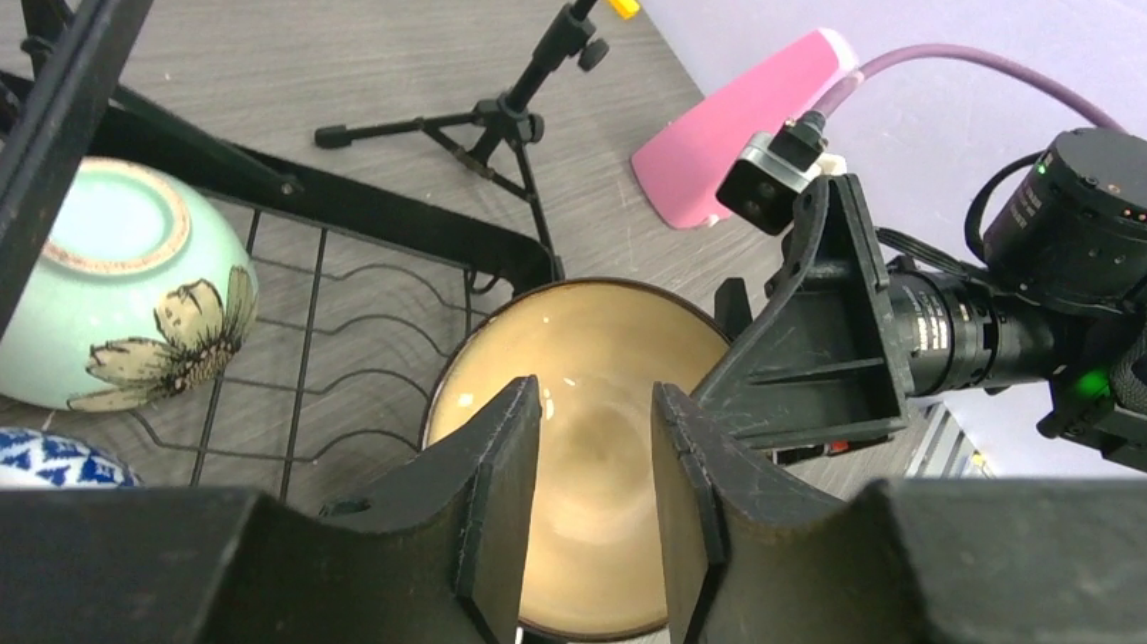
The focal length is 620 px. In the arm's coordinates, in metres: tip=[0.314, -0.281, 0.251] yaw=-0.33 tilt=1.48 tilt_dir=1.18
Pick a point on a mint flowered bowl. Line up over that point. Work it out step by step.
Mint flowered bowl: at (135, 309)
Where the gripper would land: (351, 566)
Gap right in the image ≈ -0.118 m
Gap up in the image ≈ 0.070 m
Image right, in the arm's axes = (cos(yaw), sin(yaw)) = (cos(-0.33), sin(-0.33)) = (0.946, -0.324)
Image up, in the arm's axes = (-sin(yaw), cos(yaw)) = (0.324, 0.946)
Move = gap right × image right + gap up × image up = -0.118 × (0.946, -0.324) + 0.070 × (0.324, 0.946) = (-0.089, 0.104) m
Target = tip + move = (0.314, -0.281) + (-0.089, 0.104) = (0.225, -0.177) m
Length of the move = √((-0.089)² + 0.104²) = 0.137 m
Lined up before moving (within 0.02 m)? 0.137 ≥ 0.02, so no
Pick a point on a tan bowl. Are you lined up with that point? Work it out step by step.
Tan bowl: at (605, 336)
Where the gripper would land: (351, 566)
Gap right in the image ≈ 0.043 m
Gap up in the image ≈ 0.061 m
Image right, in the arm's axes = (cos(yaw), sin(yaw)) = (cos(-0.33), sin(-0.33)) = (0.946, -0.324)
Image up, in the arm's axes = (-sin(yaw), cos(yaw)) = (0.324, 0.946)
Move = gap right × image right + gap up × image up = 0.043 × (0.946, -0.324) + 0.061 × (0.324, 0.946) = (0.060, 0.044) m
Target = tip + move = (0.314, -0.281) + (0.060, 0.044) = (0.374, -0.237) m
Length of the move = √(0.060² + 0.044²) = 0.074 m
Lined up (within 0.02 m)? 0.074 ≥ 0.02, so no
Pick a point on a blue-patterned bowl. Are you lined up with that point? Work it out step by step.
Blue-patterned bowl: at (47, 461)
Where the gripper would land: (351, 566)
Gap right in the image ≈ -0.123 m
Gap up in the image ≈ 0.011 m
Image right, in the arm's axes = (cos(yaw), sin(yaw)) = (cos(-0.33), sin(-0.33)) = (0.946, -0.324)
Image up, in the arm's axes = (-sin(yaw), cos(yaw)) = (0.324, 0.946)
Move = gap right × image right + gap up × image up = -0.123 × (0.946, -0.324) + 0.011 × (0.324, 0.946) = (-0.113, 0.050) m
Target = tip + move = (0.314, -0.281) + (-0.113, 0.050) = (0.201, -0.231) m
Length of the move = √((-0.113)² + 0.050²) = 0.124 m
Lined up (within 0.02 m)? 0.124 ≥ 0.02, so no
